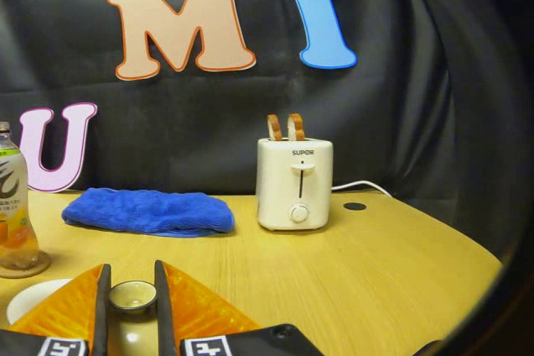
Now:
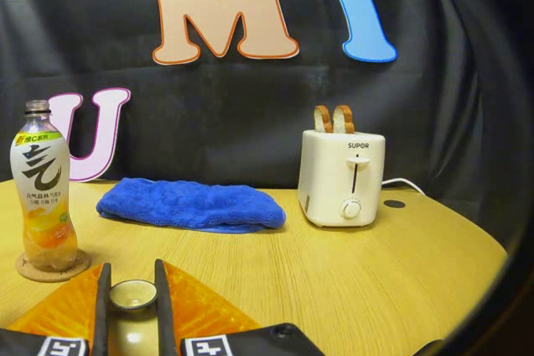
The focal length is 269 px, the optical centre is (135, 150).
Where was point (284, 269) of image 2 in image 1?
[231, 271]
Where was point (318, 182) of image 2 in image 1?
[267, 188]
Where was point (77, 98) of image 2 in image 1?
[48, 113]
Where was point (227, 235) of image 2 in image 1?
[179, 239]
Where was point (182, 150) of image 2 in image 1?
[146, 161]
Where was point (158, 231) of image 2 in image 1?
[116, 235]
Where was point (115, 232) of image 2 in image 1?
[76, 237]
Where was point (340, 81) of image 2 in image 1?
[299, 89]
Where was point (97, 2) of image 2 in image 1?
[66, 19]
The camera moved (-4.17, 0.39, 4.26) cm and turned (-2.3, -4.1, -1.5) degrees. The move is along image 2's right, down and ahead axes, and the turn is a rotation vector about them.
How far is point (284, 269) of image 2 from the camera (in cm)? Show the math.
In image 1: (231, 271)
Lens distortion: too large to triangulate
Depth by eye ≈ 25.3 cm
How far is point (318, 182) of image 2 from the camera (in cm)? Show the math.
In image 1: (267, 188)
Lens distortion: too large to triangulate
Depth by eye ≈ 35.1 cm
